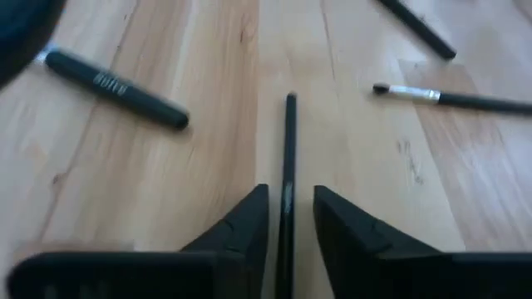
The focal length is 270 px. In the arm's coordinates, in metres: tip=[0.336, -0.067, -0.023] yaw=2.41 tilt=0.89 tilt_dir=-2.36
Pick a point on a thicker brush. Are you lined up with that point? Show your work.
Thicker brush: at (115, 87)
Spot straight below the gripper: (292, 199)
Gap right in the image ≈ -0.076 m
Gap up in the image ≈ 0.041 m
Image right, in the arm's axes = (cos(yaw), sin(yaw)) = (cos(2.41), sin(2.41)) = (-0.744, 0.668)
Image up, in the arm's axes = (-sin(yaw), cos(yaw)) = (-0.668, -0.744)
Move = gap right · image right + gap up · image up = -0.076 · (-0.744, 0.668) + 0.041 · (-0.668, -0.744) = (0.029, -0.081) m
Goal = tip + move = (0.336, -0.067) + (0.029, -0.081) = (0.365, -0.148) m
Distance to move = √(0.029² + (-0.081)²) = 0.086 m
Lined up (within 0.02 m)? 0.086 ≥ 0.02, so no
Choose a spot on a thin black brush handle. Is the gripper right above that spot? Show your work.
Thin black brush handle: at (289, 142)
Spot straight below the gripper: (292, 199)
Gap right in the image ≈ -0.002 m
Gap up in the image ≈ 0.021 m
Image right, in the arm's axes = (cos(yaw), sin(yaw)) = (cos(2.41), sin(2.41)) = (-0.744, 0.668)
Image up, in the arm's axes = (-sin(yaw), cos(yaw)) = (-0.668, -0.744)
Move = gap right · image right + gap up · image up = -0.002 · (-0.744, 0.668) + 0.021 · (-0.668, -0.744) = (-0.013, -0.017) m
Goal = tip + move = (0.336, -0.067) + (-0.013, -0.017) = (0.323, -0.084) m
Distance to move = √((-0.013)² + (-0.017)²) = 0.021 m
Lined up (within 0.02 m)? 0.021 ≥ 0.02, so no
